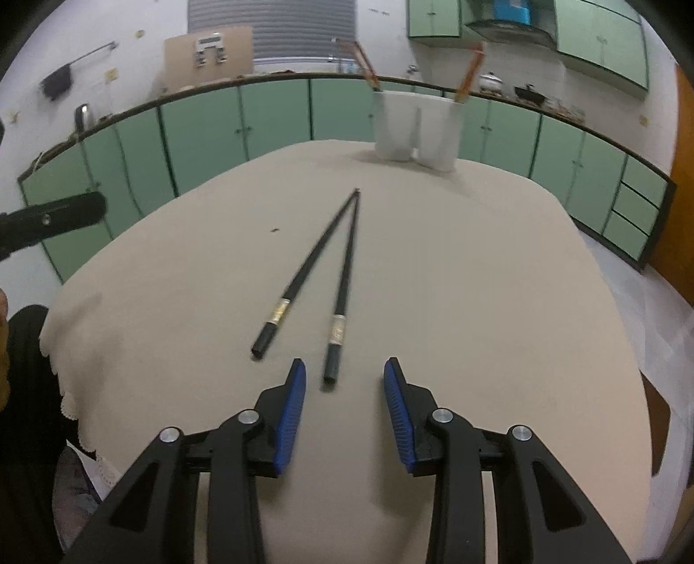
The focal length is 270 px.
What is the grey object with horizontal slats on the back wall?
A window blind or shutter
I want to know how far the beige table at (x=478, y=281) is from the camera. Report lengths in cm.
18.1 centimetres
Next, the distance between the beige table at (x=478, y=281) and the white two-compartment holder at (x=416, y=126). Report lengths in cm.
31.3 centimetres
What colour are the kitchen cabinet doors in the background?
Light green
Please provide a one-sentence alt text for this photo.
A gripper is poised over a cloth-covered table with two dark sticks lying on it and a kitchen in the background.
